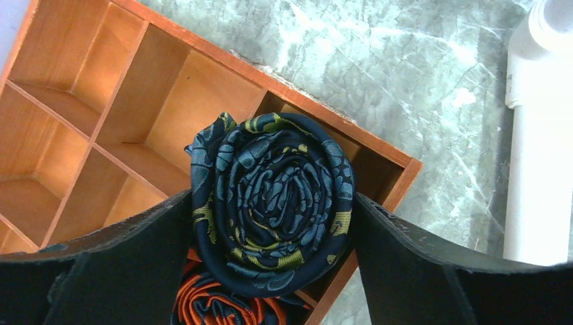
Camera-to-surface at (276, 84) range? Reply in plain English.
Roughly 15.4cm from the viewpoint.
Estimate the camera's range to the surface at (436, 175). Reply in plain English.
Maybe 18.2cm.
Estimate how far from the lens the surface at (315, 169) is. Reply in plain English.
Somewhere near 12.3cm.
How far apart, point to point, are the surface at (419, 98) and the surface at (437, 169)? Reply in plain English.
~4.6cm
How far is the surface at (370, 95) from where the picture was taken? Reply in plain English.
Looks like 19.0cm.
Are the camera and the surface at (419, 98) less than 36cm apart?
Yes.
